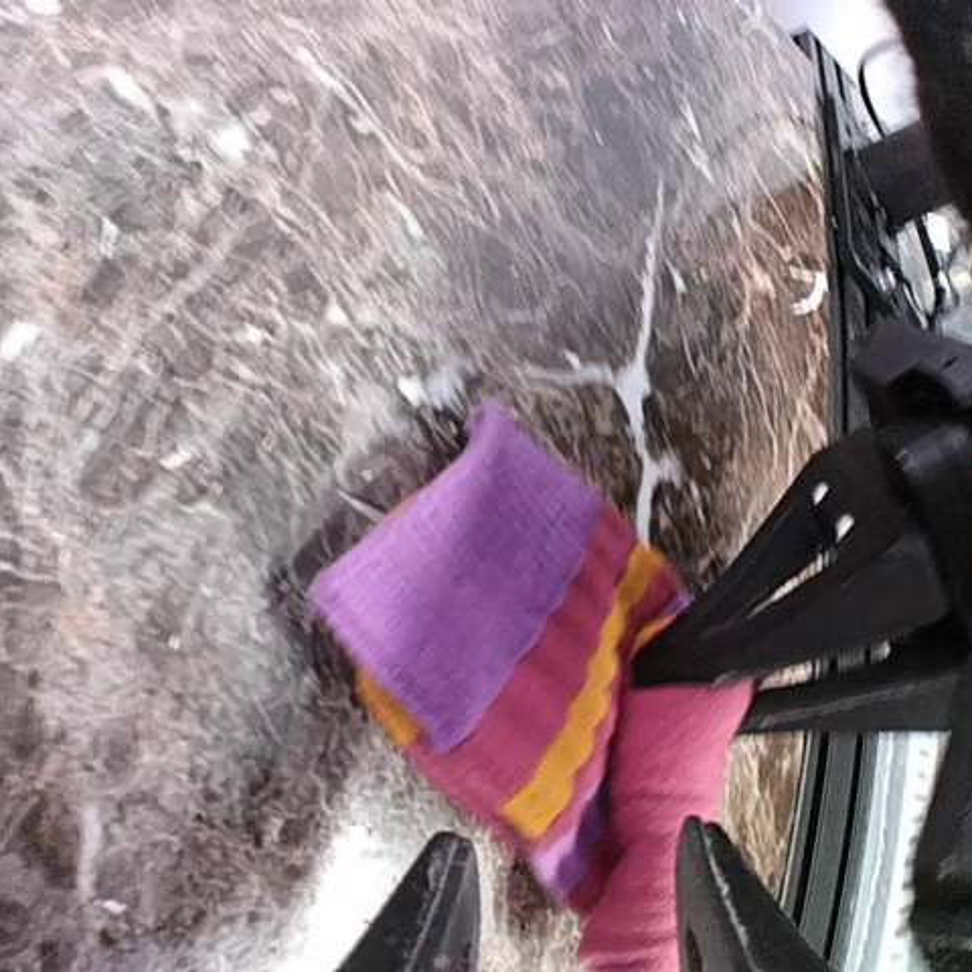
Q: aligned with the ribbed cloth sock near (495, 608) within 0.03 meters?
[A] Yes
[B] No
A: A
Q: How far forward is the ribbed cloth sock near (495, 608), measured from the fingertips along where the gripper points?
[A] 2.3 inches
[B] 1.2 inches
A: A
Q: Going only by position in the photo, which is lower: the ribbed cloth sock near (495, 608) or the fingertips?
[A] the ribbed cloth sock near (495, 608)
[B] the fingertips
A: B
